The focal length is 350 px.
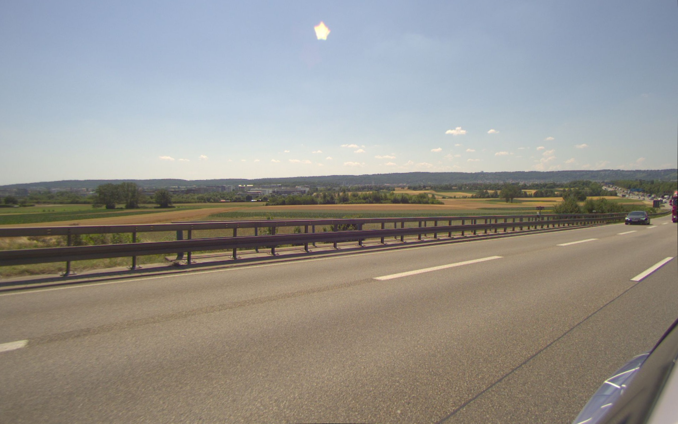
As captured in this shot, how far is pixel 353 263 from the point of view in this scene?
10.0 metres

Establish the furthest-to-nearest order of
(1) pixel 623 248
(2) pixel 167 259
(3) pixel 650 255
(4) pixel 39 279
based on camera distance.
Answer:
(1) pixel 623 248
(3) pixel 650 255
(2) pixel 167 259
(4) pixel 39 279

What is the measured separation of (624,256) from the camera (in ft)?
37.5

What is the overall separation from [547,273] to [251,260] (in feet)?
25.4

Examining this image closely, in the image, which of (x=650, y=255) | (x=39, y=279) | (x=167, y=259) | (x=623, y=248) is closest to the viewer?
(x=39, y=279)

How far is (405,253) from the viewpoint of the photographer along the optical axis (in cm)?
1217

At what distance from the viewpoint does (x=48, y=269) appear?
795 centimetres

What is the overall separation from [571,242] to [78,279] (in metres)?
18.7

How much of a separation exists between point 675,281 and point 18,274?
14075mm

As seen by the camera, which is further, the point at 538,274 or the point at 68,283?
the point at 538,274

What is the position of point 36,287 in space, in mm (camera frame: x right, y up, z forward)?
(-5824, -1500, 6861)

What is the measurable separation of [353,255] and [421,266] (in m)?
2.80

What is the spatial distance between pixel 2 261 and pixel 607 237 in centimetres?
2461

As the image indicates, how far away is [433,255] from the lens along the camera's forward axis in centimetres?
1173

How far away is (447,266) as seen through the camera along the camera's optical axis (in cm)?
930

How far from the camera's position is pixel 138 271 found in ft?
27.2

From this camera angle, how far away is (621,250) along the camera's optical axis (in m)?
13.1

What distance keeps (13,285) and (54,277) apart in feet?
2.35

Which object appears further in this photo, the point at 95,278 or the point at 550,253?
the point at 550,253

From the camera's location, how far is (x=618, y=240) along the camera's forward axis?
17.3 metres

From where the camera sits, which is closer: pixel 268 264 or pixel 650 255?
pixel 268 264

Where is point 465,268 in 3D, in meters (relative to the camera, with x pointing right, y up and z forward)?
(3.40, -1.52, 9.11)

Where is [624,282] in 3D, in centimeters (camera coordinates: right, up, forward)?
(604, -150, 729)
